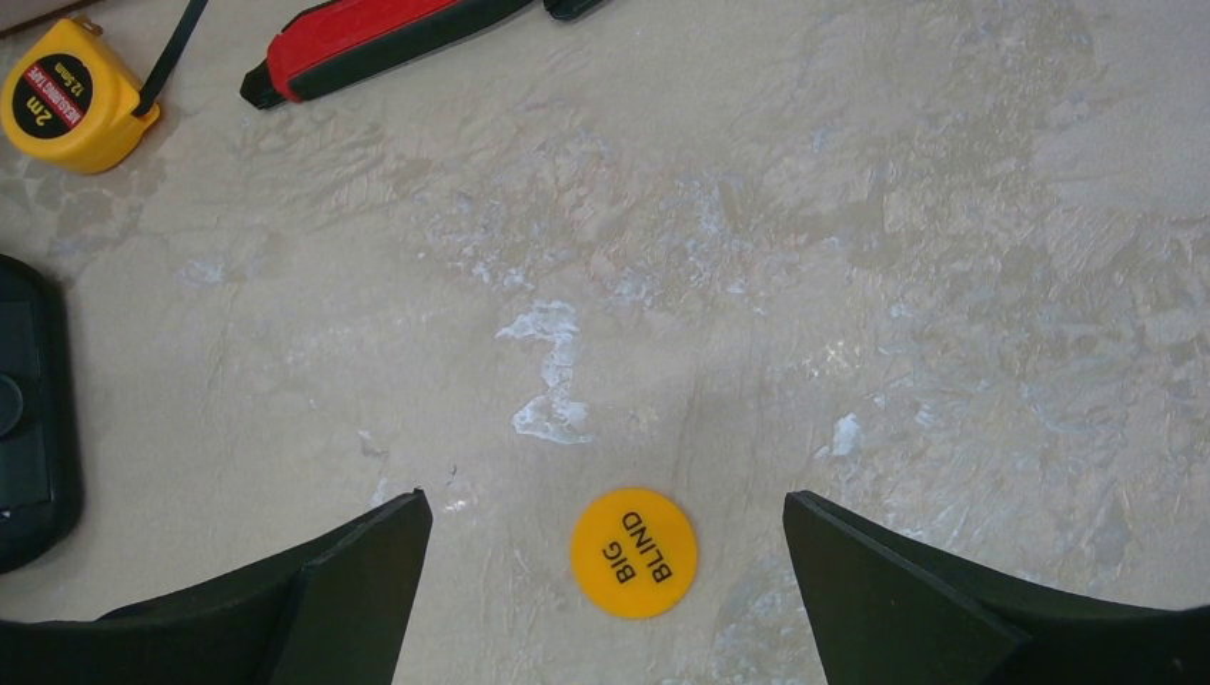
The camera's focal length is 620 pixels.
How wide is the yellow disc, so I know how far to open the claw, in cm?
4.9
What's the depth to the yellow disc, in cm?
23.9
I need the actual distance from the yellow tape measure at x=82, y=110 to the yellow disc at x=632, y=538, not the on-screen one. (Unit: cm)
30.1
Distance of the yellow tape measure at x=82, y=110 from the lens, in cm?
26.9
